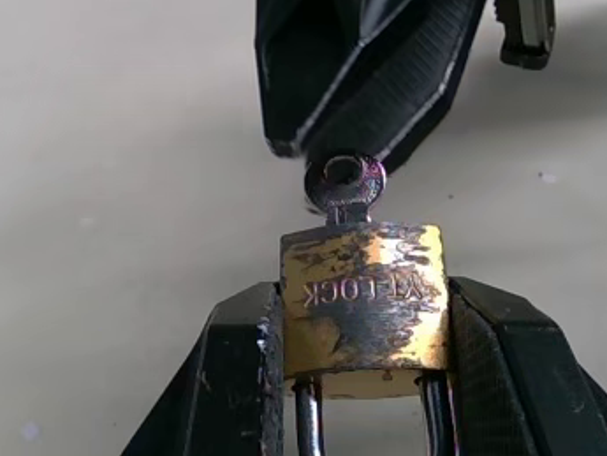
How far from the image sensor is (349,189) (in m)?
0.102

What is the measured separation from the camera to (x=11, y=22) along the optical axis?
0.392m

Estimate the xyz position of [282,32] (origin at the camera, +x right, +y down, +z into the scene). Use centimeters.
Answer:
(-0.3, -2.7, 9.7)

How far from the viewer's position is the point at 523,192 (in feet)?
0.866

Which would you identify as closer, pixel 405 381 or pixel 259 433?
pixel 259 433

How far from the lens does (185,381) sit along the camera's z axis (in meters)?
0.074

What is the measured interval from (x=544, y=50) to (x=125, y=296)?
0.518 ft

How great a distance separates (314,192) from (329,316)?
0.020 meters

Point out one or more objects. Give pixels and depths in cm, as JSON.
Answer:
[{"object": "brass padlock", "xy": [363, 307], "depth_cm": 9.0}, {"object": "key", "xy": [345, 185], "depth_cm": 10.2}]

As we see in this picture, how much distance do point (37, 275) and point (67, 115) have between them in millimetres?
101

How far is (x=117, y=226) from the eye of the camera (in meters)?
0.268

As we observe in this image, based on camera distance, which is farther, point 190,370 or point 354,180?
point 354,180

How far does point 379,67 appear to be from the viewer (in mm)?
102

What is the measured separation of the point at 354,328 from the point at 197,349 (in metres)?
0.021

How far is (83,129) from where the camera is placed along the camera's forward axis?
0.316 m

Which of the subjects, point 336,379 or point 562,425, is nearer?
point 562,425

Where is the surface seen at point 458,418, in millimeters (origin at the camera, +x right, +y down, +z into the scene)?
(20, 24, 89)

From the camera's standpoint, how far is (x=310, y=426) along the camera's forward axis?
0.092m
